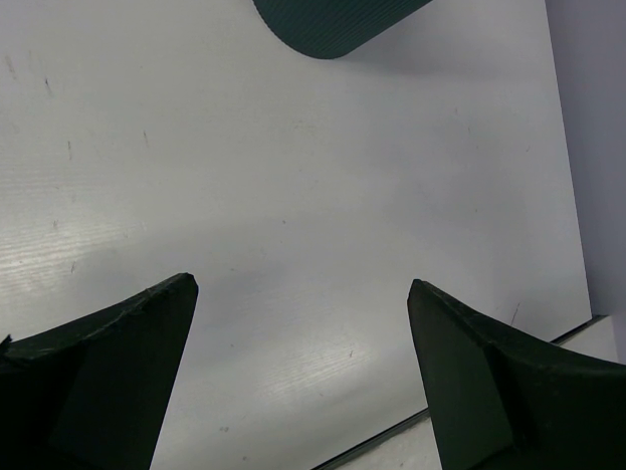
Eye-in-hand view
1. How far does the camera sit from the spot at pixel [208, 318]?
0.391 m.
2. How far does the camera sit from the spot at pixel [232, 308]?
0.404 m.
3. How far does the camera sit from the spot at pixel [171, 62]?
0.386 m.
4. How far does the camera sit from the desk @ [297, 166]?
0.448 m.
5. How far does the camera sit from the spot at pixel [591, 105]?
0.714 m.
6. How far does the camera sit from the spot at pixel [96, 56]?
0.355 m.
